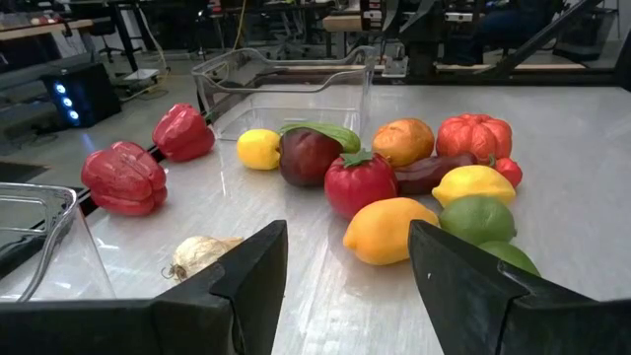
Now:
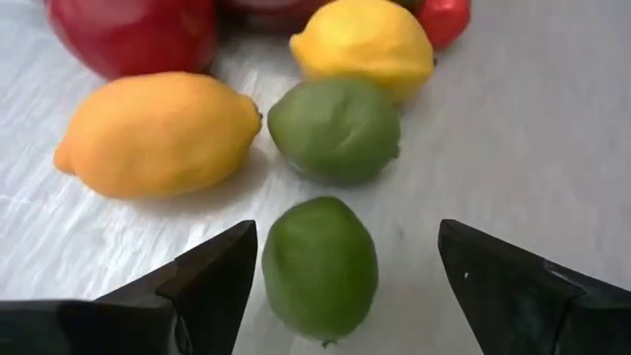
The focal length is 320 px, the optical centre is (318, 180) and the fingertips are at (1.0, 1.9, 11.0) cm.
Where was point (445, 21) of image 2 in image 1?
[509, 173]
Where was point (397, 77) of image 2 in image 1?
[499, 194]
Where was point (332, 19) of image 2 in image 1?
[457, 174]
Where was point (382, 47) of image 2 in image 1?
[486, 182]
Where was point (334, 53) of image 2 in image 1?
[463, 187]
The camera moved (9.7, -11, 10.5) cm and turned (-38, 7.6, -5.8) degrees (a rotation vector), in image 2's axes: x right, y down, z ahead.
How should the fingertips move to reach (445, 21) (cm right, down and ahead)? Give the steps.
In image 1: (509, 173)
Lens distortion: small
With the camera's turn undone = (509, 173) rotated by (38, -7.6, 5.8) degrees = (505, -46)
Disparity in y = -46 - 21 = -67 px
Pixels from centre = -46 - 180 = -226 px
Depth = (focal length · move down - pixels from centre · move ahead) / disparity = (320 · (-11) - (-226) · 10.5) / (-67) = (-3520 - (-2373)) / (-67) = -1147 / (-67) = 17.1 cm
Right of the camera ≈ 6.9 cm
Down from the camera ≈ -8.6 cm
Offset = (right, down, depth) - fingertips = (6.9, -8.6, 17.1) - (1.0, 1.9, 11.0) = (5.9, -10.5, 6.1) cm
Between the fingers? no
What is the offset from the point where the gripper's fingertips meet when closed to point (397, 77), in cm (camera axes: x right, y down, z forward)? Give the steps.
In image 1: (499, 194)
Lens distortion: small
With the camera's turn undone = (499, 194) rotated by (38, -7.6, 5.8) degrees = (483, -19)
Disparity in y = -19 - 77 = -96 px
Pixels from centre = -19 - 180 = -199 px
Depth = (focal length · move down - pixels from centre · move ahead) / disparity = (320 · (-11) - (-199) · 10.5) / (-96) = (-3520 - (-2089.5)) / (-96) = -1430.5 / (-96) = 14.9 cm
Right of the camera = (x - centre x) · depth / focal length = (397 - 318) · 14.9 / 320 = 3.7 cm
Down from the camera = (y - centre y) · depth / focal length = (77 - 180) · 14.9 / 320 = -4.8 cm
Offset = (right, down, depth) - fingertips = (3.7, -4.8, 14.9) - (1.0, 1.9, 11.0) = (2.7, -6.7, 3.9) cm
Between the fingers? no
